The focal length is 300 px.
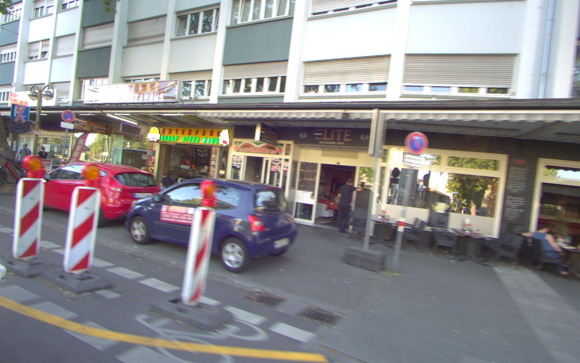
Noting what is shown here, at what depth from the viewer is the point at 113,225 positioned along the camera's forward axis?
7.58 m

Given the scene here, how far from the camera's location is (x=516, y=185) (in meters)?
8.64

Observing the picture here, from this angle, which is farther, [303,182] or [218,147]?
[218,147]

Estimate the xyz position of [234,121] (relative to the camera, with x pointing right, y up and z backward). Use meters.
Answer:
(-2.08, 2.18, -11.53)

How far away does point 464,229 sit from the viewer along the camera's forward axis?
895cm

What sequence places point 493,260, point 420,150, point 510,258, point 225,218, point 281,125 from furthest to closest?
point 281,125, point 493,260, point 510,258, point 420,150, point 225,218

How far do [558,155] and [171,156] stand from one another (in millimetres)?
18384

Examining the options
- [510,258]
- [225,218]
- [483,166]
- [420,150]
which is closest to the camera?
[225,218]

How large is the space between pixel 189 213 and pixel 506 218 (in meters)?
8.64

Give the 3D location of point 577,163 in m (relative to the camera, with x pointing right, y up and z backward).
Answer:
(8.03, 0.47, -8.48)

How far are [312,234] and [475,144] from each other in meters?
5.45

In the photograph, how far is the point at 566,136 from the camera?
7.77 meters

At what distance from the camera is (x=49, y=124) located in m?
19.0

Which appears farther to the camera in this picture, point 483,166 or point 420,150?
point 483,166

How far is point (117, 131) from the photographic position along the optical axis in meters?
16.1

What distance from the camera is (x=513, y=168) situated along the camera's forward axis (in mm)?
8676

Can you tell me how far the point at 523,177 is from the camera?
28.2ft

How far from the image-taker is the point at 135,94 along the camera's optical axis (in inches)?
491

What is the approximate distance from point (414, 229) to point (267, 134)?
5618 mm

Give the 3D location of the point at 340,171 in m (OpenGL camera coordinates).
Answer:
(2.75, 0.51, -16.50)

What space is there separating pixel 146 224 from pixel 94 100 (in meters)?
10.6

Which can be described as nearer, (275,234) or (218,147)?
(275,234)

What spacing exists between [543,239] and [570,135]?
2.67 m
